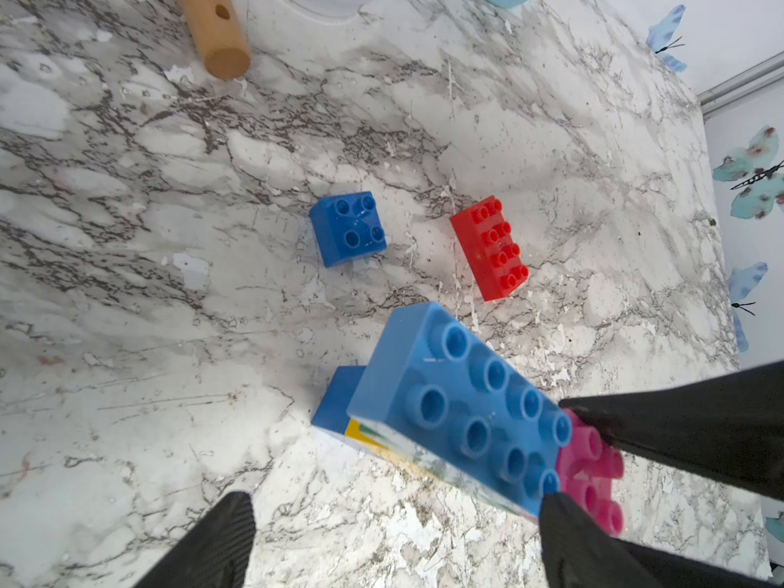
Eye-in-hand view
From one end to the other, the red brick @ (490,248) is roughly 63 millimetres.
Between the red brick @ (490,248) and the dark-blue brick @ (349,228), the greater distance from the camera belongs to the red brick.
Between the partly built spoon @ (460,402) and the wooden handle @ (210,22), the one that lies farther from the camera is the wooden handle.
A string stretched from the red brick @ (490,248) to the partly built spoon @ (460,402) would measure 186 millimetres.
